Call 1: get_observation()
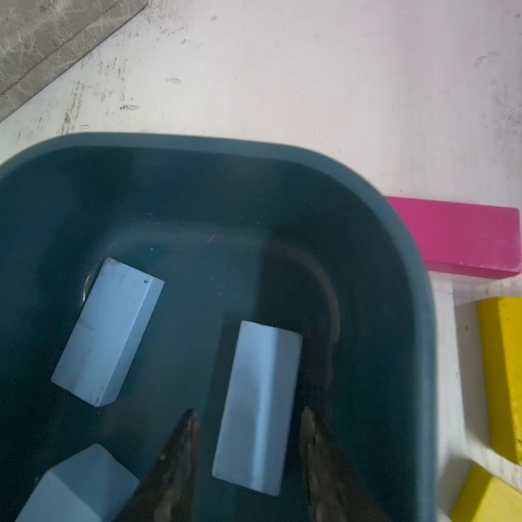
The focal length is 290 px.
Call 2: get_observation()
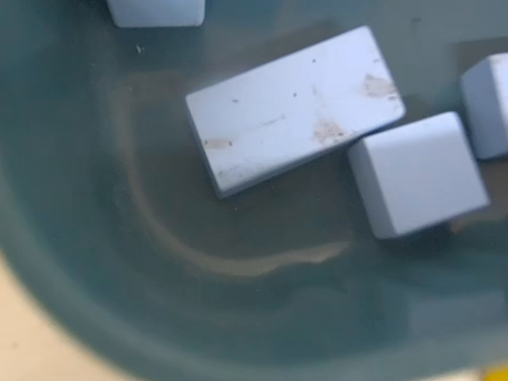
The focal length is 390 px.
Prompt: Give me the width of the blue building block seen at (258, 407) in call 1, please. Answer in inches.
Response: 1.1 in wide.

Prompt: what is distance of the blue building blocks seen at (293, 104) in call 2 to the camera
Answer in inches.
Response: Its depth is about 4.5 in.

